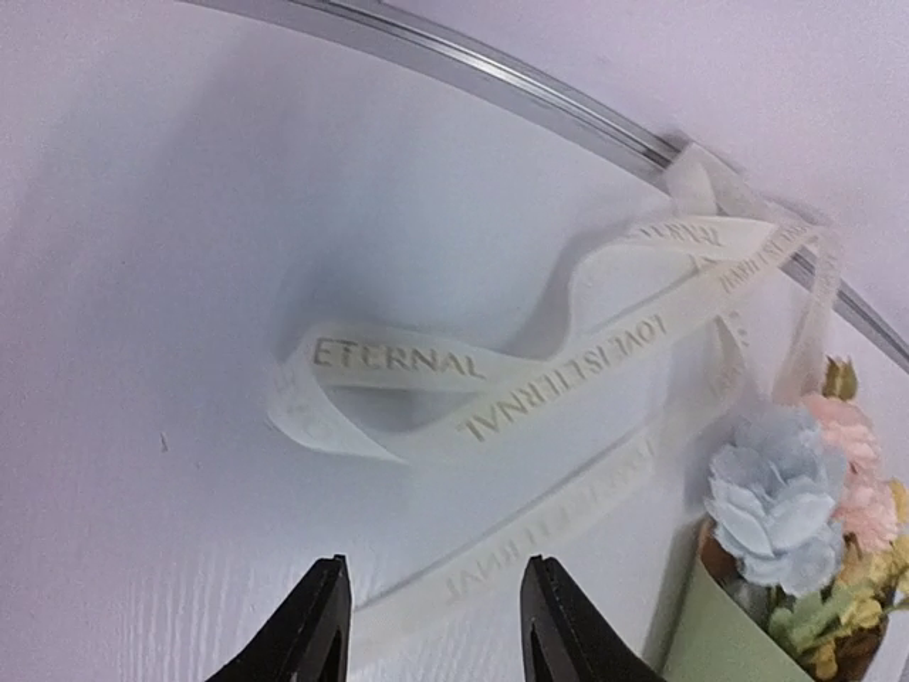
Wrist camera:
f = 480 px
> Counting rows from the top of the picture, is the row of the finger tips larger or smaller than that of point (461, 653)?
smaller
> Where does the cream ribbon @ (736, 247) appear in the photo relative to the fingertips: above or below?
above
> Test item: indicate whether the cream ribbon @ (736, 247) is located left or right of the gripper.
right
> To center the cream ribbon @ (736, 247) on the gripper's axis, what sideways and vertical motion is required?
right: 6.5 inches, then up: 1.1 inches
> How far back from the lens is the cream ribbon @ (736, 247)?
around 9.3 inches
